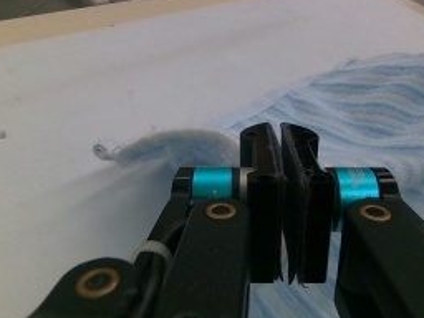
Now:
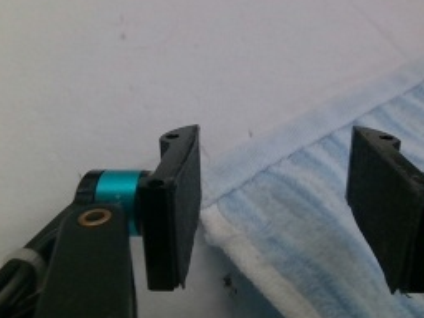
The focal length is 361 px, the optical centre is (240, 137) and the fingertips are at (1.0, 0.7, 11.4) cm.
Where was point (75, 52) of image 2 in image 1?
[67, 173]
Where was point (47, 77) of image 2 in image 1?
[49, 197]
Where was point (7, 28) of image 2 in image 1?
[15, 165]
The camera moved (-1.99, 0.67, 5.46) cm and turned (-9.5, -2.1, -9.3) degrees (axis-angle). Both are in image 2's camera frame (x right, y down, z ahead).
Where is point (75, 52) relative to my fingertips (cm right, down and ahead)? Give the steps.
In image 1: (67, 173)
Lens distortion: small
Corrected for the turn = (67, 173) rotated by (9.5, 2.1, 9.3) degrees = (84, 86)
Shift in y = 86 - 52 = 34 px
Pixels from centre = 86 - 137 = -51 px
Depth = (focal length · move down - pixels from centre · move ahead) / shift = (361 · 0.67 - (-51) · 5.46) / 34 = (241.87 - (-278.46)) / 34 = 520.33 / 34 = 15.3 cm
Right of the camera = (x - centre x) · depth / focal length = (75 - 240) · 15.3 / 361 = -7.0 cm
Down from the camera = (y - centre y) · depth / focal length = (52 - 137) · 15.3 / 361 = -3.6 cm
From the fingertips = (right, down, depth) - fingertips = (-7.0, -3.6, 15.3) - (1.0, 0.7, 11.4) = (-8.0, -4.3, 3.9) cm
Would the fingertips close on that exact spot? no
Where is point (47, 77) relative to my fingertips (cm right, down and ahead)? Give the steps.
In image 1: (49, 197)
Lens distortion: small
Corrected for the turn = (49, 197) rotated by (9.5, 2.1, 9.3) degrees = (65, 107)
Shift in y = 107 - 77 = 30 px
Pixels from centre = 107 - 137 = -30 px
Depth = (focal length · move down - pixels from centre · move ahead) / shift = (361 · 0.67 - (-30) · 5.46) / 30 = (241.87 - (-163.8)) / 30 = 405.67 / 30 = 13.5 cm
Right of the camera = (x - centre x) · depth / focal length = (47 - 240) · 13.5 / 361 = -7.2 cm
Down from the camera = (y - centre y) · depth / focal length = (77 - 137) · 13.5 / 361 = -2.2 cm
From the fingertips = (right, down, depth) - fingertips = (-7.2, -2.2, 13.5) - (1.0, 0.7, 11.4) = (-8.2, -2.9, 2.1) cm
Would the fingertips close on that exact spot? no
